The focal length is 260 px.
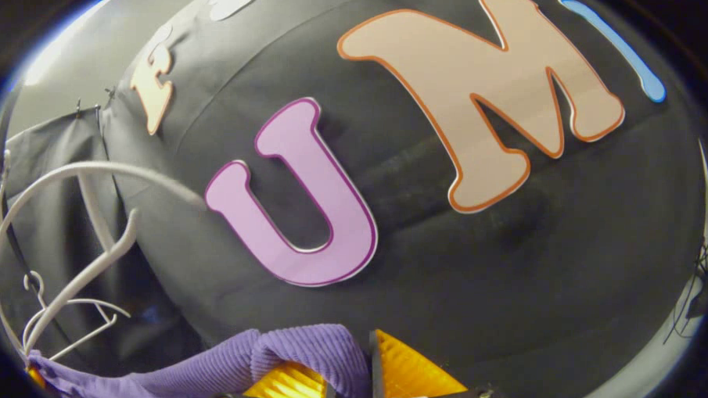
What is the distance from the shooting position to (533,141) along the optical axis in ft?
0.840

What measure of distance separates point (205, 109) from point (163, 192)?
0.812 ft

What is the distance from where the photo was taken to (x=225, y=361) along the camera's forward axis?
0.090 meters

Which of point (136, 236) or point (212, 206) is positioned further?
point (136, 236)

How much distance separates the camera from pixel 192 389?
7.7 centimetres

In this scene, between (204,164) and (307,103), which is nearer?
(307,103)

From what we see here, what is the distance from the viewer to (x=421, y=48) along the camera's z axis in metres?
0.245

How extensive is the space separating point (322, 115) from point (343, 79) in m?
0.064

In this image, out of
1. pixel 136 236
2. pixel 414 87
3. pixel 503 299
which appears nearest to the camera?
pixel 414 87

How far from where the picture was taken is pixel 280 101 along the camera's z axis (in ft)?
1.107

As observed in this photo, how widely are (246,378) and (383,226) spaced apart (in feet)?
0.905

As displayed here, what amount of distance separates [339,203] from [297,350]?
264 mm

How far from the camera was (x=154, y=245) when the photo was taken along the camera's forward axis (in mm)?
478

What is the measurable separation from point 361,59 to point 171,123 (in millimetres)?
447

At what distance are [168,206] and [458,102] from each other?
0.599 meters

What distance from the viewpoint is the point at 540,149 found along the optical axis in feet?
0.844

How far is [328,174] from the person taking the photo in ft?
1.103

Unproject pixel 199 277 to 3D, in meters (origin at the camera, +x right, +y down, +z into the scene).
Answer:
(-0.338, 0.181, 0.443)

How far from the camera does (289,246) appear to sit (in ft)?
1.274

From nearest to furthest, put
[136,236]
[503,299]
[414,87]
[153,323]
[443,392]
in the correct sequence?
[443,392] → [414,87] → [503,299] → [153,323] → [136,236]

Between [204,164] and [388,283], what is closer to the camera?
[388,283]

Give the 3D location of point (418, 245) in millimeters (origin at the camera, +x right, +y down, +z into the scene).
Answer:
(89, 72, 331)

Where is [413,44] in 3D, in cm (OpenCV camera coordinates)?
(7.1, -21.6, 24.4)
